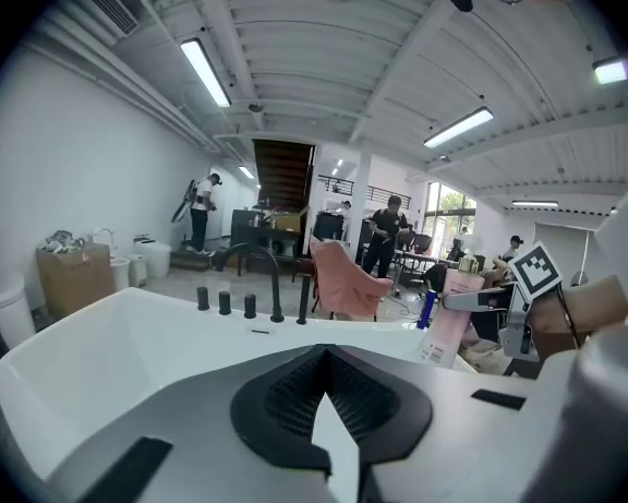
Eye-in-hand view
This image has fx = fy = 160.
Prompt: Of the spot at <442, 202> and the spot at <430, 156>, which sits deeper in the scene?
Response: spot at <442, 202>

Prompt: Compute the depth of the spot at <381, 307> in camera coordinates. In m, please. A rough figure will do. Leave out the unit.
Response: 2.2

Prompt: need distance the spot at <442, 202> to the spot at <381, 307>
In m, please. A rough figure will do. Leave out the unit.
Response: 6.8

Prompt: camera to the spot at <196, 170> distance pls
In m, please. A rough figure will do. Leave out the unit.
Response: 3.3

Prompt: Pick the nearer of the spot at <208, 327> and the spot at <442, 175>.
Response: spot at <208, 327>

